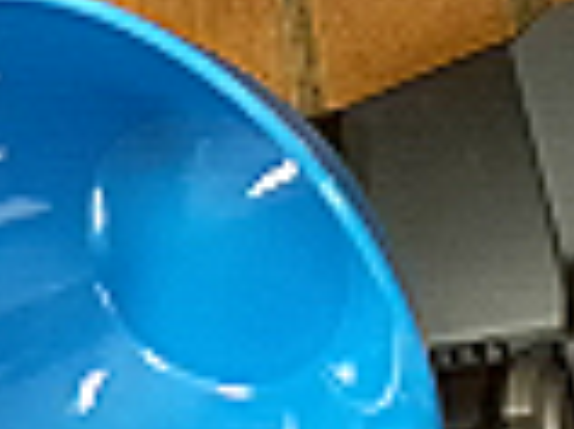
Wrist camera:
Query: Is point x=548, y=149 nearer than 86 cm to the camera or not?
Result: Yes.
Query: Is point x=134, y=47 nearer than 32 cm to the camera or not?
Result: Yes.
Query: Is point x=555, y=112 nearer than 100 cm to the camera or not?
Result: Yes.
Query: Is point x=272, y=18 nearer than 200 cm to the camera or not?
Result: Yes.
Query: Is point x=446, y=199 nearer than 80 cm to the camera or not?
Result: Yes.
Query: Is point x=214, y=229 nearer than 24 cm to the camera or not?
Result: Yes.
